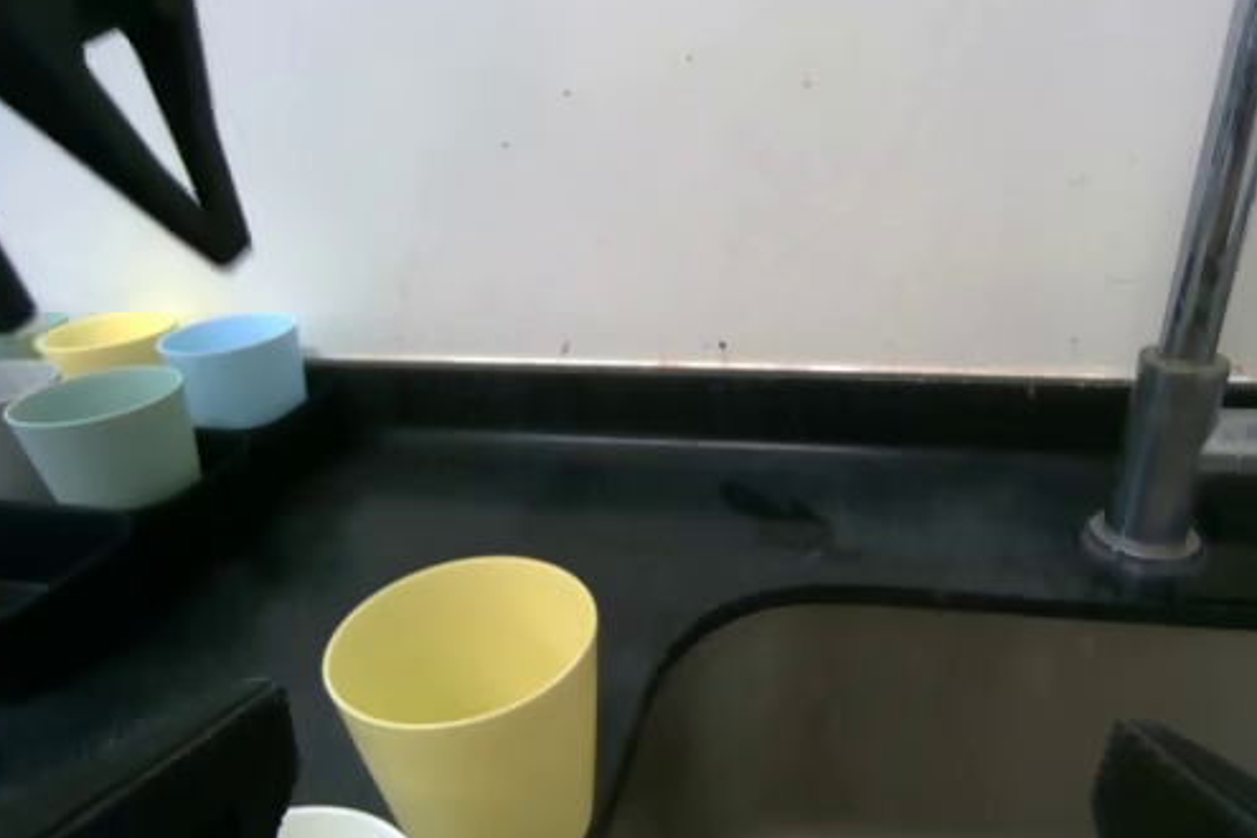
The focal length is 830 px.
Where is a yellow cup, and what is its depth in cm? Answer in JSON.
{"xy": [458, 669], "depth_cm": 27.6}
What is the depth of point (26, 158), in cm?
53.0
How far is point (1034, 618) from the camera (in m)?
0.373
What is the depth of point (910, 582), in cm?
39.5
